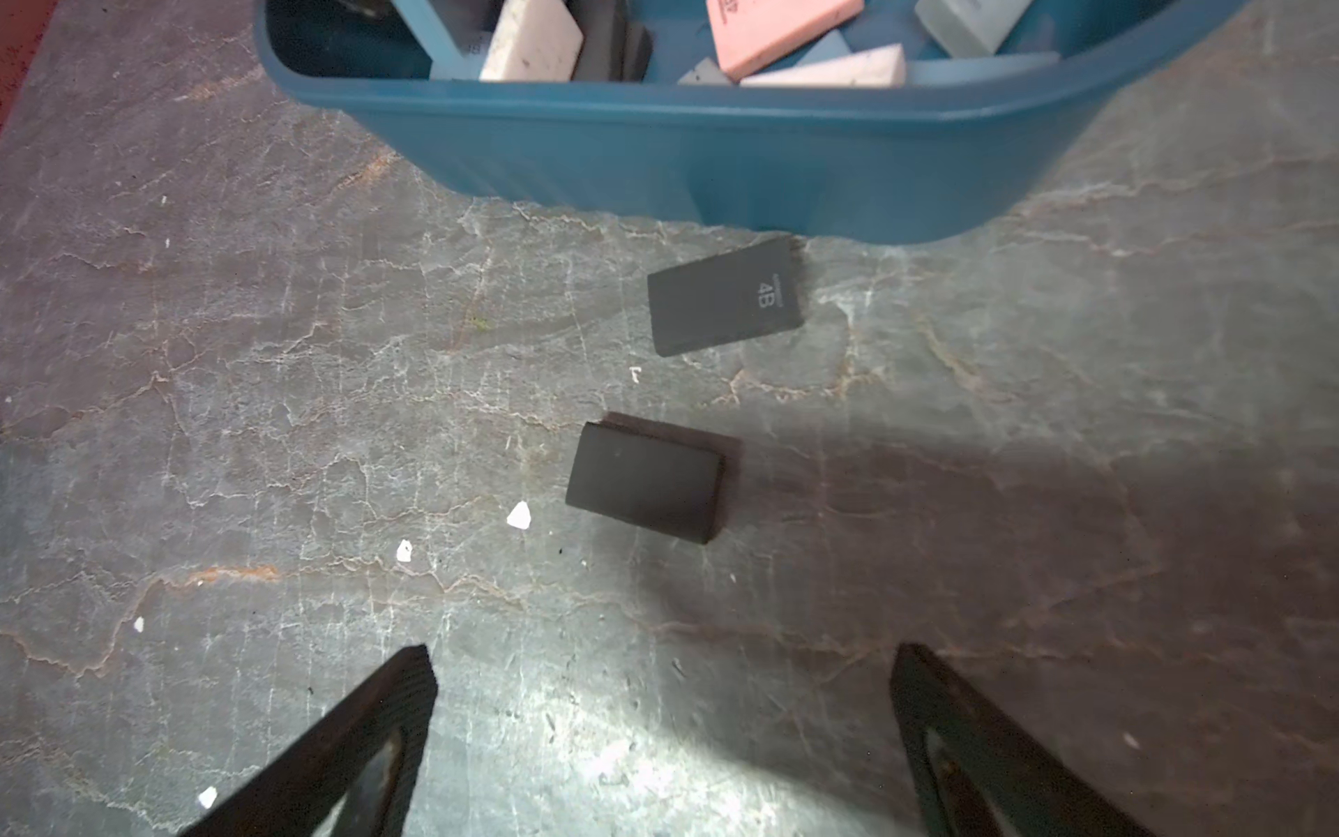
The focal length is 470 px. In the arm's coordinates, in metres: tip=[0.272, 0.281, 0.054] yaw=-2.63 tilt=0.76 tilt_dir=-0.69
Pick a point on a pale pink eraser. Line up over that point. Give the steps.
Pale pink eraser: pixel (760, 30)
Going straight down, the gripper lands at: (710, 638)
Gap right in the image ≈ 0.023 m
Gap up in the image ≈ 0.172 m
Image right, in the arm's axes = (cos(yaw), sin(yaw)) = (cos(-2.63), sin(-2.63)) = (-0.872, -0.490)
Image up, in the arm's axes = (-sin(yaw), cos(yaw)) = (0.490, -0.872)
Move = gap right × image right + gap up × image up = 0.023 × (-0.872, -0.490) + 0.172 × (0.490, -0.872) = (0.064, -0.161) m
Goal = tip + move = (0.272, 0.281) + (0.064, -0.161) = (0.336, 0.120) m
Length of the move = √(0.064² + (-0.161)²) = 0.173 m
Lined up to begin with (within 0.02 m)? 0.173 ≥ 0.02, so no
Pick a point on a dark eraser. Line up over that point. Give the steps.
Dark eraser: pixel (722, 300)
Going straight down, the gripper lands at: (710, 638)
Gap right in the image ≈ 0.007 m
Gap up in the image ≈ 0.090 m
Image right, in the arm's axes = (cos(yaw), sin(yaw)) = (cos(-2.63), sin(-2.63)) = (-0.872, -0.490)
Image up, in the arm's axes = (-sin(yaw), cos(yaw)) = (0.490, -0.872)
Move = gap right × image right + gap up × image up = 0.007 × (-0.872, -0.490) + 0.090 × (0.490, -0.872) = (0.038, -0.082) m
Goal = tip + move = (0.272, 0.281) + (0.038, -0.082) = (0.310, 0.199) m
Length of the move = √(0.038² + (-0.082)²) = 0.090 m
Lined up to begin with (within 0.02 m)? 0.090 ≥ 0.02, so no
